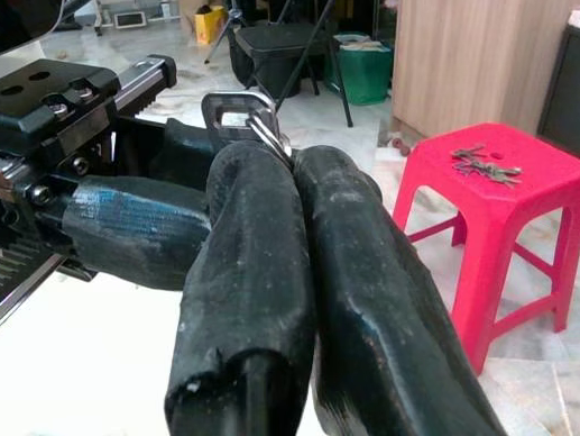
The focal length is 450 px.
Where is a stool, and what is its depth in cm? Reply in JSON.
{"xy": [495, 210], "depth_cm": 82.0}
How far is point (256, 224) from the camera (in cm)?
6.3
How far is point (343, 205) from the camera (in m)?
0.07
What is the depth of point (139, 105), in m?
0.17
